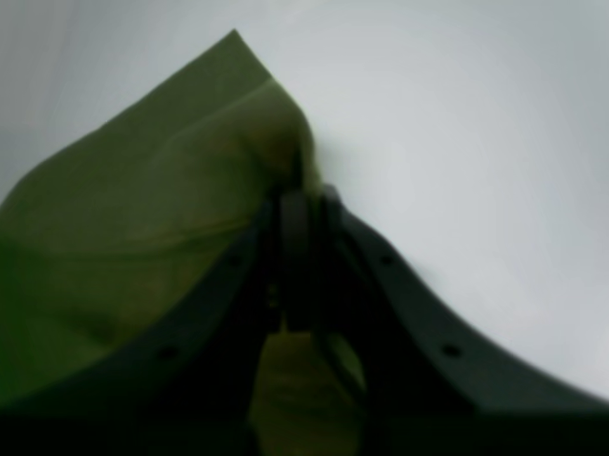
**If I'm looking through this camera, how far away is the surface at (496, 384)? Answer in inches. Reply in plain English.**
The distance between the lens and the surface at (496, 384) is 2.0 in.

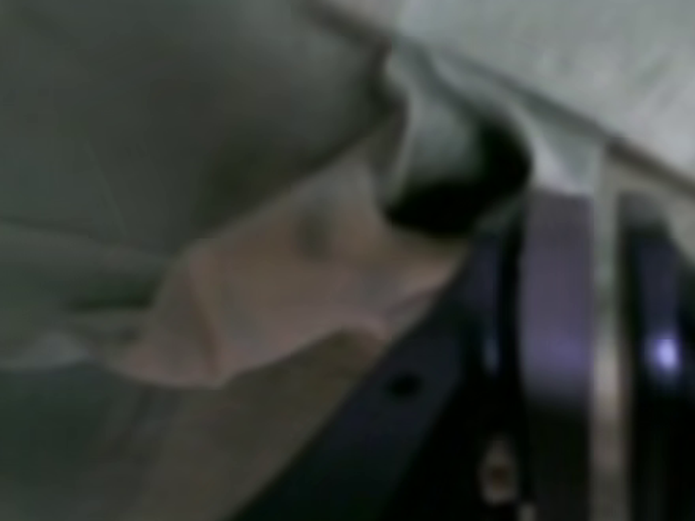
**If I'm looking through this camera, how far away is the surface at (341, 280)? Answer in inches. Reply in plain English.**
The distance between the lens and the surface at (341, 280) is 6.0 in.

